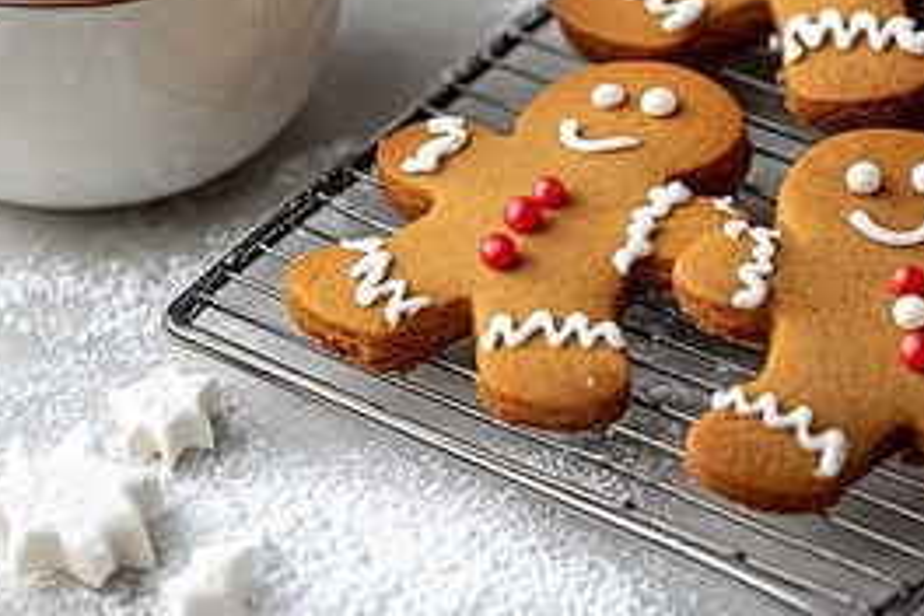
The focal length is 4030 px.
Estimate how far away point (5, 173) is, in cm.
79.1
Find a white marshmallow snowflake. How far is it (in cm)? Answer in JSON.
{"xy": [68, 512], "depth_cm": 73.3}
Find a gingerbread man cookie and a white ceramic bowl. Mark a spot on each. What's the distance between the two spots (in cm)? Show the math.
Gingerbread man cookie: at (530, 239), depth ≈ 76.1 cm
White ceramic bowl: at (78, 47), depth ≈ 76.8 cm
Difference in the image plane ≈ 9.3 cm
Depth difference = 76.8 - 76.1 = 0.7 cm
Distance = √(difference in the image plane² + depth difference²) = √(9.3² + 0.7²) = 9.3 cm
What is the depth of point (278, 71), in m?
0.80
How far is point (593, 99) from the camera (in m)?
0.79
